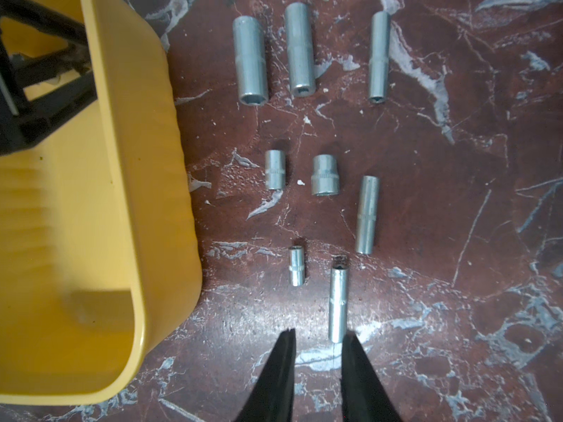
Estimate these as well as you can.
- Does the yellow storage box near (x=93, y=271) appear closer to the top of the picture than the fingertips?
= yes
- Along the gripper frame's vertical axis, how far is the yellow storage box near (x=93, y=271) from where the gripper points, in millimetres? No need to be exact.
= down: 50
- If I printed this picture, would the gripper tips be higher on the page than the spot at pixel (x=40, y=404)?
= yes
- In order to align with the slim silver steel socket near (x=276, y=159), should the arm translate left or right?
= left
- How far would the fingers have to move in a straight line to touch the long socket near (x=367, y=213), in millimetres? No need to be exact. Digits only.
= 80
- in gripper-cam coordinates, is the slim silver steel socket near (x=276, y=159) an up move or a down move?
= up
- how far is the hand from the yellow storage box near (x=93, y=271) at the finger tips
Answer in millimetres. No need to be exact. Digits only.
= 223
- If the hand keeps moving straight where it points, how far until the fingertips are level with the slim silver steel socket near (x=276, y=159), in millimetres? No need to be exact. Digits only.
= 92
